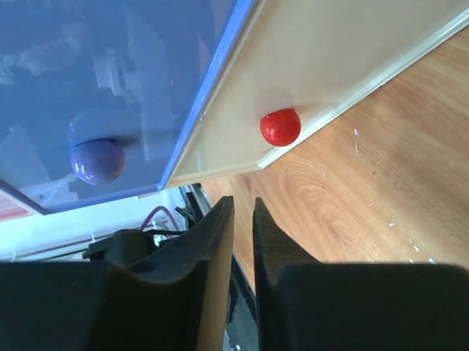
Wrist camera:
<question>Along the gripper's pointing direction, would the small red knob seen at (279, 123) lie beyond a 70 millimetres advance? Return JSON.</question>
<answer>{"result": false}</answer>
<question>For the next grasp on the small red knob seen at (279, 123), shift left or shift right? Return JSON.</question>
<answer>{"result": "right"}</answer>
